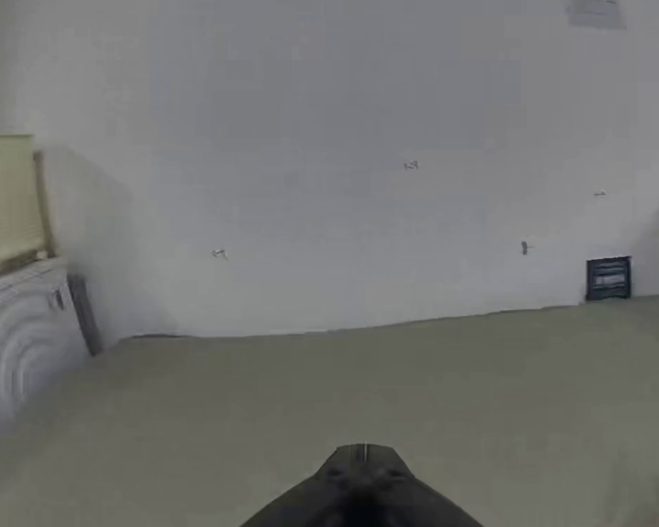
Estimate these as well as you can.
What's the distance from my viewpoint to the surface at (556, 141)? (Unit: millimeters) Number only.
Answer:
1035
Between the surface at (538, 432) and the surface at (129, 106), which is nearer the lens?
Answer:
surface at (538, 432)
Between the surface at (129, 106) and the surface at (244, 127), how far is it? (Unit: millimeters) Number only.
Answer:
460
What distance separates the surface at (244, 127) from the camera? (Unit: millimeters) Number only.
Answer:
1179
